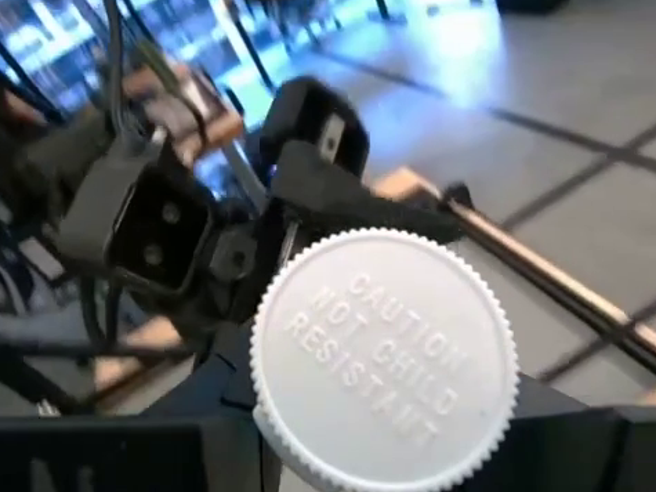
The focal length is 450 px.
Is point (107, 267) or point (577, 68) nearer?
point (107, 267)

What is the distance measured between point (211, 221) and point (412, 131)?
272.7cm

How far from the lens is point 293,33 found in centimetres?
448.5

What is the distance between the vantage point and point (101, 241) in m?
0.158

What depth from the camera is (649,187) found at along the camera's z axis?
5.683 ft

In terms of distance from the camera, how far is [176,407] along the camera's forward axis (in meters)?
0.058

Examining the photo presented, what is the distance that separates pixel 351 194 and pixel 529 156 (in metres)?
2.230

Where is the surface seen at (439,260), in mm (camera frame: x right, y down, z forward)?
(15, 2, 63)

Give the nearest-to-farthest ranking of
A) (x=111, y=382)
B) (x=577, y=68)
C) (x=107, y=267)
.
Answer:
(x=107, y=267) → (x=111, y=382) → (x=577, y=68)

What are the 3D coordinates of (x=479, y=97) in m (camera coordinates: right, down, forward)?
(0.904, -0.888, 2.721)

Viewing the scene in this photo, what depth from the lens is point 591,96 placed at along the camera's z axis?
227.9 cm

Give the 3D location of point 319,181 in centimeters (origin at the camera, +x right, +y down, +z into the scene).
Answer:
(-0.4, -2.5, 17.7)

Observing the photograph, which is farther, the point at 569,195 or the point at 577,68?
the point at 577,68

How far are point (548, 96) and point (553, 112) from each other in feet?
0.566

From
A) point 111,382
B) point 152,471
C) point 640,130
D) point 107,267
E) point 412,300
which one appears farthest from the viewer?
point 640,130

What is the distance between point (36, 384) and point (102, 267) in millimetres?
660

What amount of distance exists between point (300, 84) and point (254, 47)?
4653 millimetres

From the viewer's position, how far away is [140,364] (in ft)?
2.603

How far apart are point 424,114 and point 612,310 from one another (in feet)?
8.191

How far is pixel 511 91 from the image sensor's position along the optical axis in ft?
8.606

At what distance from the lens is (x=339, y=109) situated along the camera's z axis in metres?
0.214

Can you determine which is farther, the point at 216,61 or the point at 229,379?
the point at 216,61

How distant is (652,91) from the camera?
2114 millimetres
